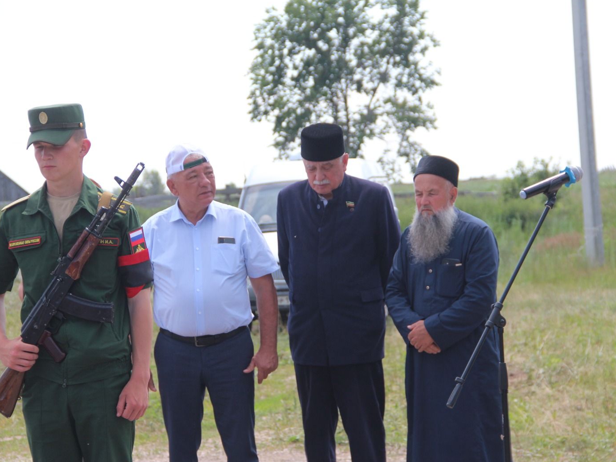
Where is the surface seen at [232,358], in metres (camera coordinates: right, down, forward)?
(-0.39, 0.67, 3.75)

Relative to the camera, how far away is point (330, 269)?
4134mm

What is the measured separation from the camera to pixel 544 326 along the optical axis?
876cm

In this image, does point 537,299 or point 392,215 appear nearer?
point 392,215

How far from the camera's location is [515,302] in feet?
35.8

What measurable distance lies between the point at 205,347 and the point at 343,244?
0.99 m

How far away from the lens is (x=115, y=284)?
10.3 ft

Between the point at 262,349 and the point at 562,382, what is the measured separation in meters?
3.98

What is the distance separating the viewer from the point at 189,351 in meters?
3.75

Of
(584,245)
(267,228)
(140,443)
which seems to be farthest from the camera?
(584,245)

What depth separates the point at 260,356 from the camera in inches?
150

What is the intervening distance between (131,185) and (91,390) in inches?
35.0

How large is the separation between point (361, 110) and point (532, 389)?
24.5 m

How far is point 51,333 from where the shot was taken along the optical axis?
3005 millimetres

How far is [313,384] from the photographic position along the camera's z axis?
13.8 ft

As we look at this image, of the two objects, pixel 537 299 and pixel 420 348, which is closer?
pixel 420 348

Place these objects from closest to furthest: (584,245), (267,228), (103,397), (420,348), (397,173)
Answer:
1. (103,397)
2. (420,348)
3. (267,228)
4. (584,245)
5. (397,173)

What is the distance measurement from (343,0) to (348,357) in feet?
96.3

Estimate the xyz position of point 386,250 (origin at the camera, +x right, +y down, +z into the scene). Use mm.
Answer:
(464, 117, 4246)

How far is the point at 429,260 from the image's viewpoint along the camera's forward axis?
394 cm

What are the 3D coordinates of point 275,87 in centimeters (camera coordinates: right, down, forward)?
(-138, -602, 3013)

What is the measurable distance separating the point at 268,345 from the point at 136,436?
9.79ft
